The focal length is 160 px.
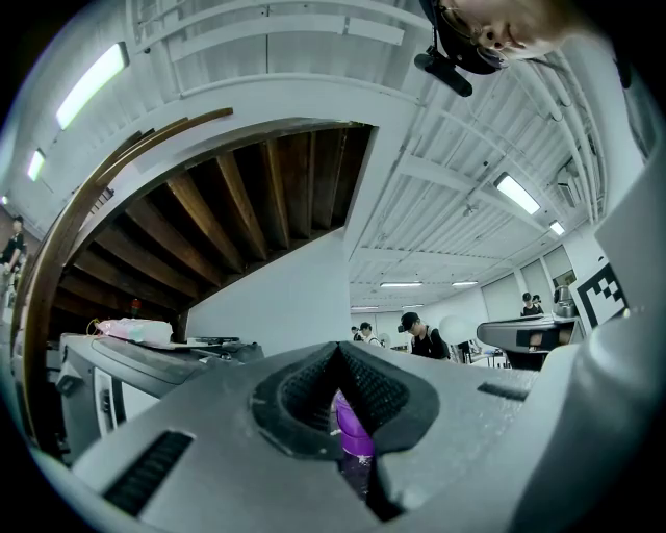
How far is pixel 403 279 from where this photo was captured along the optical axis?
13.541 feet

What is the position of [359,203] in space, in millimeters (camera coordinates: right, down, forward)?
(256, -626, 1520)

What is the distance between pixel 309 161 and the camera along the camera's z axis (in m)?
0.971

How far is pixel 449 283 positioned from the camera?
4527 millimetres

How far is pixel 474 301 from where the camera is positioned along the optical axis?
461.1cm

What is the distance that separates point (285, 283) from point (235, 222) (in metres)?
0.842

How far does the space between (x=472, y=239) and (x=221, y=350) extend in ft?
12.947

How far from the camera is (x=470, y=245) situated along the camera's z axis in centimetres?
274.4

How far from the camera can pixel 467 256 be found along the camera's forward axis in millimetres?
3232

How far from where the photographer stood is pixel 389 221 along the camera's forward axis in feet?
7.022

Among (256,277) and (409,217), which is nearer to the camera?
(256,277)

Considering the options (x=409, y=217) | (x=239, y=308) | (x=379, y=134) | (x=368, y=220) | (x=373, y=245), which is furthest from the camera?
(x=373, y=245)

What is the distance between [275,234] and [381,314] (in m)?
5.527

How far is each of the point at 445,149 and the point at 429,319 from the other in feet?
21.200

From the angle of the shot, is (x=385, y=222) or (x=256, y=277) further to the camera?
(x=385, y=222)

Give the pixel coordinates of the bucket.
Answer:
(352, 431)

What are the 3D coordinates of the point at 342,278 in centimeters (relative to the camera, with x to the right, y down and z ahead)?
(10.3, 15.9, 185.7)

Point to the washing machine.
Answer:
(156, 364)

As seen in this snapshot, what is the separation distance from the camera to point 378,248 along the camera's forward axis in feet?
9.335
